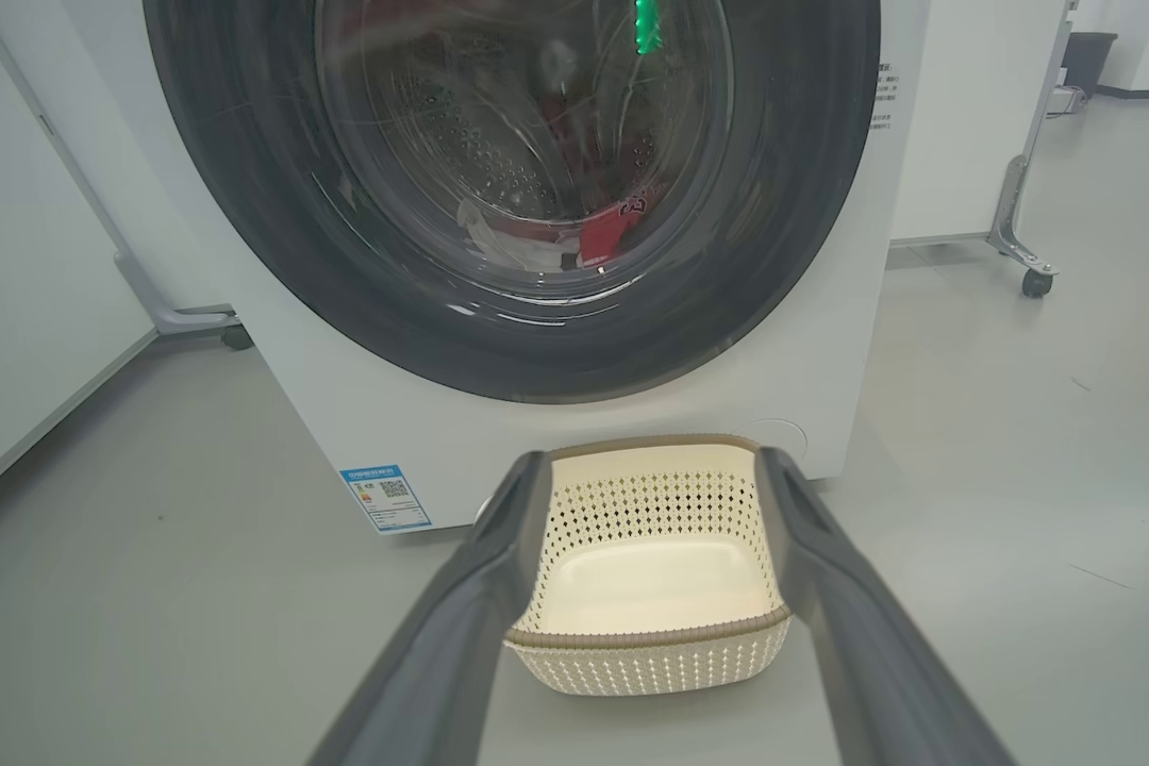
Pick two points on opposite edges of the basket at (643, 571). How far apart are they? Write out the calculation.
Actual size ≈ 24.2 cm
Edge pixels: (633, 439), (653, 694)
Size in pixels = √((653 − 633)² + (694 − 439)²) = 256 px
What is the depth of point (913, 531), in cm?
61.2
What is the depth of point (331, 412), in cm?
51.7
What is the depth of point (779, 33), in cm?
33.7
